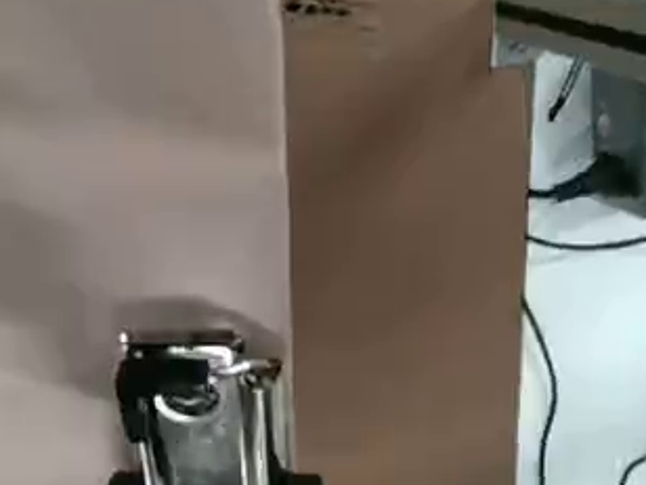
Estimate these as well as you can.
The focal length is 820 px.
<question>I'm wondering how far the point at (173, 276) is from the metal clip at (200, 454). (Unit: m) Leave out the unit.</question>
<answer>0.033</answer>
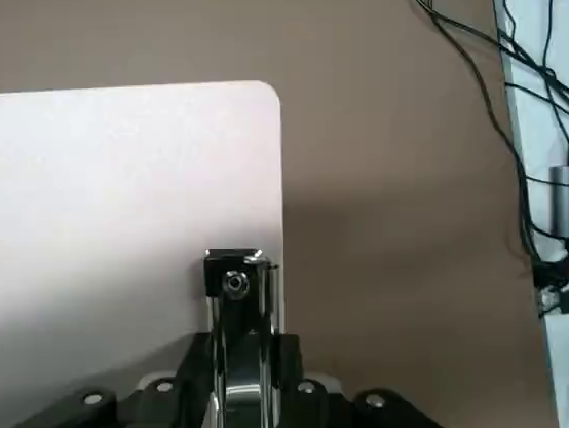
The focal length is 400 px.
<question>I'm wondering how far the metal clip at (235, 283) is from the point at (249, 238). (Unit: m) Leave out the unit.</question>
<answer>0.019</answer>
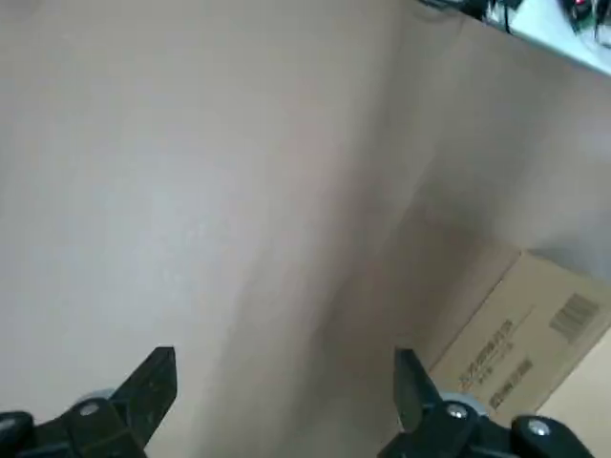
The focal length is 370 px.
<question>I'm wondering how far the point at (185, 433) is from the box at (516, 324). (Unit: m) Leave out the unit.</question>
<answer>0.565</answer>
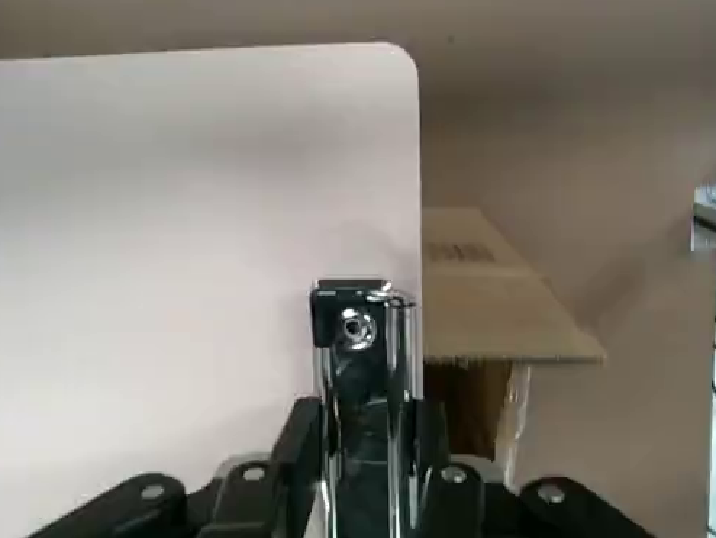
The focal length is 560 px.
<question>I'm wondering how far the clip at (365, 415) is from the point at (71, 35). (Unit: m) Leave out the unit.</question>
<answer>0.530</answer>
